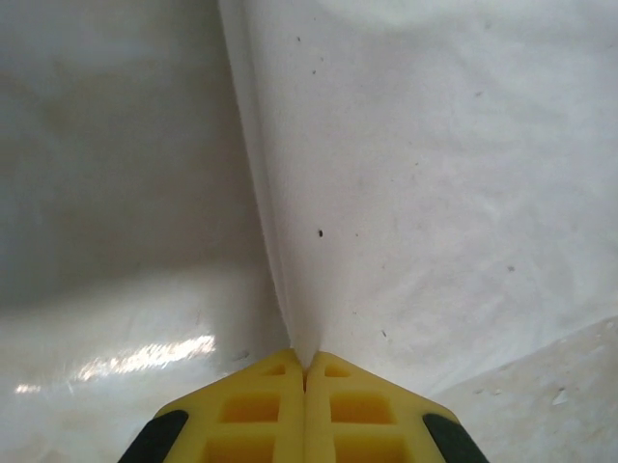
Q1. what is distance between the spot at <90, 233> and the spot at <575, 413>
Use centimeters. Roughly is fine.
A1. About 30 centimeters.

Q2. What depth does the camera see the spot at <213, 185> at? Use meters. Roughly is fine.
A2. Around 0.12 meters.

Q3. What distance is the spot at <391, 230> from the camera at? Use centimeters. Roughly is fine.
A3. Looks like 16 centimeters.

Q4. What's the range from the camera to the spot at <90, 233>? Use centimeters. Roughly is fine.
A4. It's roughly 11 centimeters from the lens.

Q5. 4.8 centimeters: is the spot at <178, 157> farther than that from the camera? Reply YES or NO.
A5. YES

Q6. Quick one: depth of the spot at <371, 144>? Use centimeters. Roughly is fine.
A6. Roughly 14 centimeters from the viewpoint.

